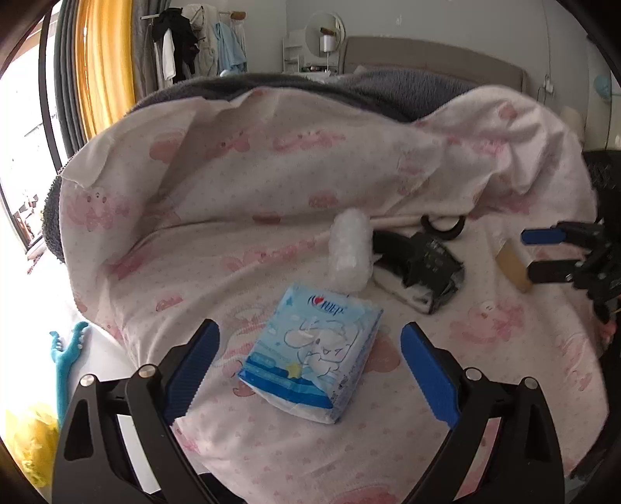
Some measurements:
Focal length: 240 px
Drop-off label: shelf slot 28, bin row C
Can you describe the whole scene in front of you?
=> I'm looking at a bed covered with pale pink printed fabric, with several small items lying on it between and beyond my gripper fingers. Another dark gripper with blue pads reaches in from the right. Behind the bed are grey and yellow curtains, hanging clothes, a round mirror and a grey headboard.
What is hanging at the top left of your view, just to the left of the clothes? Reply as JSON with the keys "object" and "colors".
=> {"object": "curtains", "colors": ["yellow", "grey"]}
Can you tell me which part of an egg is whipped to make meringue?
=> The egg white
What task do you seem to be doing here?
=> I seem to be reaching to pick up an item from the pink-printed fabric on the bed.
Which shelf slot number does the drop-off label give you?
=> Slot 28
As seen in the photo, which lies farther from the camera: pixel (427, 250) or the blue-and-white soft tissue pack at (314, 361)? Reply in plain English.
=> That's pixel (427, 250).
I'd like to know the distance between pixel (427, 250) and the blue-and-white soft tissue pack at (314, 361). Report lengths in cm. Reply in plain English.
=> Close to 13 centimeters.
Pixel (175, 85) — depth? Report lengths in cm. Reply in plain English.
=> 19 centimeters, roughly.
